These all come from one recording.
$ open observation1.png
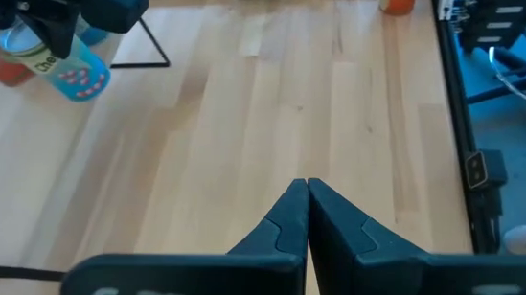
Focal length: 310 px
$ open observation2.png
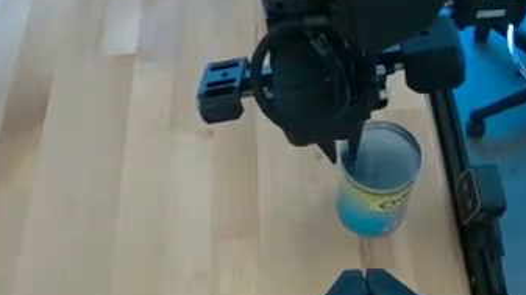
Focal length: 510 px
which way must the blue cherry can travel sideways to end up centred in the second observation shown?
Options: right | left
left
